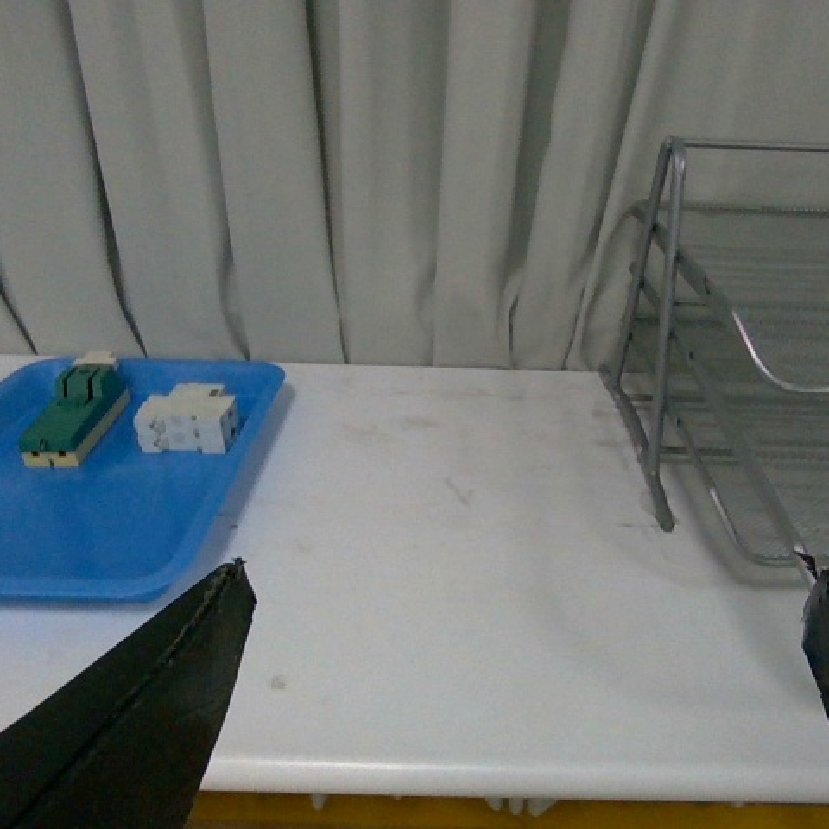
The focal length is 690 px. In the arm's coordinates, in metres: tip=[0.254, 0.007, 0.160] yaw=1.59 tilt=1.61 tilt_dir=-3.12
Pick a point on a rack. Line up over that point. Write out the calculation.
Rack: pixel (665, 344)
Spot straight below the gripper: below the picture
Offset right in the picture: about 0.151 m
Offset up in the picture: about 0.403 m
Picture right, in the arm's axes = (cos(yaw), sin(yaw)) = (cos(1.59), sin(1.59)) = (-0.019, 1.000)
Picture up, in the arm's axes = (-sin(yaw), cos(yaw)) = (-1.000, -0.019)
Move = offset right * picture right + offset up * picture up = 0.151 * (-0.019, 1.000) + 0.403 * (-1.000, -0.019) = (-0.406, 0.143) m
New position = tip + move = (0.254, 0.007) + (-0.406, 0.143) = (-0.152, 0.150) m
Distance to move = sqrt((-0.406)^2 + 0.143^2) = 0.430 m
Lined up already (within 0.02 m)? 0.430 >= 0.02, so no
